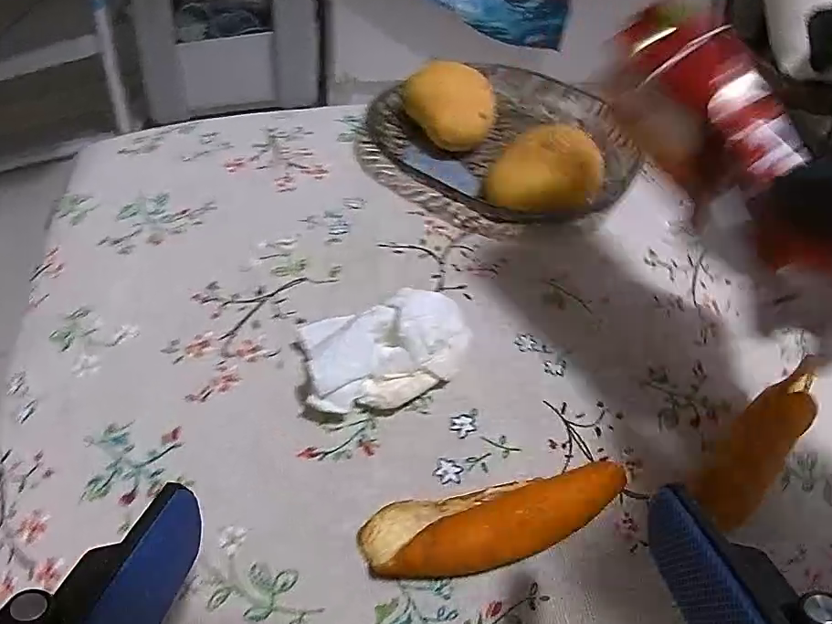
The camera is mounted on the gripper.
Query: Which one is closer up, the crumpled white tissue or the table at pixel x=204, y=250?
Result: crumpled white tissue
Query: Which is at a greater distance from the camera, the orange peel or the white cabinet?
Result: white cabinet
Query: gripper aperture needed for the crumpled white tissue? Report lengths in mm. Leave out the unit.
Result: 35
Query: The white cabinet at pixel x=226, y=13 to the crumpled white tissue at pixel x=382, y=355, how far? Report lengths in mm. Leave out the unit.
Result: 967
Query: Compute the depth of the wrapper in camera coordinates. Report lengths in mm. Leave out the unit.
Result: 131
